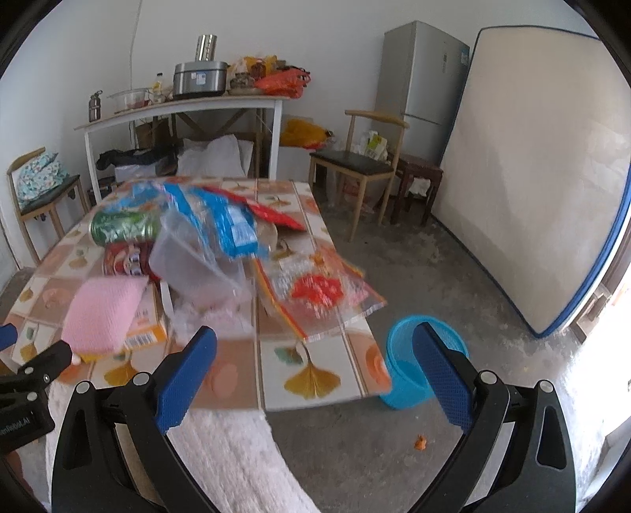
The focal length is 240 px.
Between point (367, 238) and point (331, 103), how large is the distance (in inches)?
60.34

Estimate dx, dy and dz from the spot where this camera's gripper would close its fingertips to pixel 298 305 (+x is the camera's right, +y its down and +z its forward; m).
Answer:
(-0.017, 0.012, 0.132)

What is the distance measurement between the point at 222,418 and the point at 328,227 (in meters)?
1.323

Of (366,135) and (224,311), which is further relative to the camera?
(366,135)

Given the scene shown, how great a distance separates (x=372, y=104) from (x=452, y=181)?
1.162 metres

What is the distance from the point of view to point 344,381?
21.2 centimetres

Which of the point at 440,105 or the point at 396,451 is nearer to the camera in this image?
the point at 396,451

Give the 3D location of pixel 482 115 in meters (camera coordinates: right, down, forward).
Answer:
(1.198, -1.027, 1.174)

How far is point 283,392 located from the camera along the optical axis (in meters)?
0.195

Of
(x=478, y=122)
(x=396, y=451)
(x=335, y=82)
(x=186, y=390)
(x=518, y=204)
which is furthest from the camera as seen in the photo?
(x=335, y=82)

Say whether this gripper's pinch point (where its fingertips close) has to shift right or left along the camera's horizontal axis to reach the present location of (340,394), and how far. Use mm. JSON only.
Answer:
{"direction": "right", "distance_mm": 24}

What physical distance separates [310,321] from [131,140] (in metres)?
2.062

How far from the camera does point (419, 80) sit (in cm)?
136.0

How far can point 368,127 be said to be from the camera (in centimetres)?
214.3

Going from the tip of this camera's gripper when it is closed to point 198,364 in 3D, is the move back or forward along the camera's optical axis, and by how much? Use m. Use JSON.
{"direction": "back", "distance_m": 0.042}

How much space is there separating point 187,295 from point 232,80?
1.217m

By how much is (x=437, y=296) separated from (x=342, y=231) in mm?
664

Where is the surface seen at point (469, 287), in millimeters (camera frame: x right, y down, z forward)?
(854, 146, 1124)

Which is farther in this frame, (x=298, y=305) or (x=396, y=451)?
(x=396, y=451)

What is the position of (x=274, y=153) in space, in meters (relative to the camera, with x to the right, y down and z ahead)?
(-0.178, -0.496, 1.041)

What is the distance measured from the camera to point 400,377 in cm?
51.0

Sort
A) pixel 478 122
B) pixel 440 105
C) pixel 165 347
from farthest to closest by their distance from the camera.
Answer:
1. pixel 440 105
2. pixel 478 122
3. pixel 165 347

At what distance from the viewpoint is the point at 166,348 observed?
209 millimetres

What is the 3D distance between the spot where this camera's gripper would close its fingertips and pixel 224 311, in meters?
0.120

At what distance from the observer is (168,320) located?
23.8 centimetres

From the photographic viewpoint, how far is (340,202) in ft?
5.542

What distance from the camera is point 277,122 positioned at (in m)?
0.948
